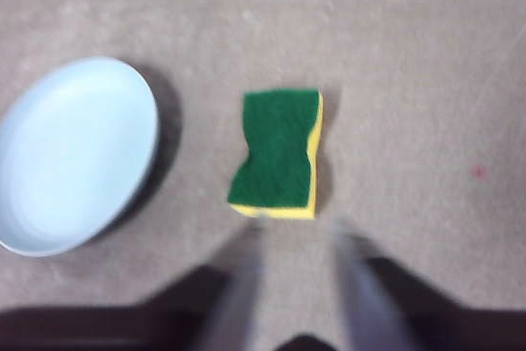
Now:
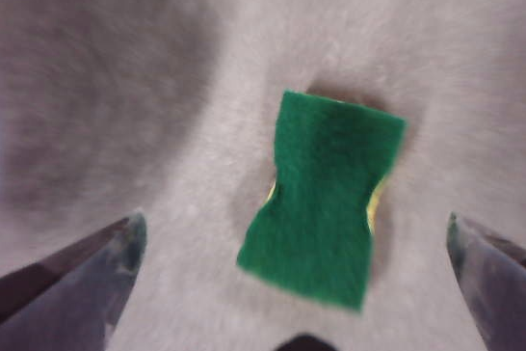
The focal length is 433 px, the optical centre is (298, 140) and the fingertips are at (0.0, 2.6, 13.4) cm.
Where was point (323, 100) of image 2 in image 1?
[267, 93]
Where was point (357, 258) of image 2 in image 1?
[301, 176]
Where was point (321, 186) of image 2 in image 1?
[273, 141]
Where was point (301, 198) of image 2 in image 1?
[262, 151]
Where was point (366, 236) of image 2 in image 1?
[306, 164]
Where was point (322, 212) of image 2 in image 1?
[275, 156]
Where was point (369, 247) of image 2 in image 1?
[309, 170]
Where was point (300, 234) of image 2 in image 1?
[263, 172]
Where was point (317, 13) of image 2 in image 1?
[266, 56]
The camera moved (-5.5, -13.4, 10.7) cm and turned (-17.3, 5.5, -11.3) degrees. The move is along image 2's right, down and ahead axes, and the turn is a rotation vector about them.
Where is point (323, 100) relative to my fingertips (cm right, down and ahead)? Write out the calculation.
Match in image 1: (267, 93)
Lens distortion: small
Without the rotation = (267, 93) rotated by (17.3, -5.5, 11.3) degrees = (245, -59)
Disparity in y = -59 − 100 = -159 px
Pixels from centre = -59 − 140 = -199 px
Depth = (focal length × move down − pixels from centre × move ahead) / disparity = (433 × (-13.4) − (-199) × 10.7) / (-159) = (-5802.2 − (-2129.3)) / (-159) = -3672.9 / (-159) = 23.1 cm
Right of the camera = (x − centre x) × depth / focal length = (323 − 298) × 23.1 / 433 = 1.3 cm
Down from the camera = (y − centre y) × depth / focal length = (100 − 140) × 23.1 / 433 = -2.1 cm
Offset = (right, down, depth) − fingertips = (1.3, -2.1, 23.1) − (0.0, 2.6, 13.4) = (1.3, -4.7, 9.7) cm
Between the fingers? no
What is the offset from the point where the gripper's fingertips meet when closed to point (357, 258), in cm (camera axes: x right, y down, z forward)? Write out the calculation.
Match in image 1: (301, 176)
Lens distortion: small
Without the rotation = (301, 176) rotated by (17.3, -5.5, 11.3) degrees = (265, 40)
Disparity in y = 40 − 258 = -218 px
Pixels from centre = 40 − 140 = -100 px
Depth = (focal length × move down − pixels from centre × move ahead) / disparity = (433 × (-13.4) − (-100) × 10.7) / (-218) = (-5802.2 − (-1070)) / (-218) = -4732.2 / (-218) = 21.7 cm
Right of the camera = (x − centre x) × depth / focal length = (357 − 298) × 21.7 / 433 = 3.0 cm
Down from the camera = (y − centre y) × depth / focal length = (258 − 140) × 21.7 / 433 = 5.9 cm
Offset = (right, down, depth) − fingertips = (3.0, 5.9, 21.7) − (0.0, 2.6, 13.4) = (3.0, 3.3, 8.3) cm
Between the fingers? no
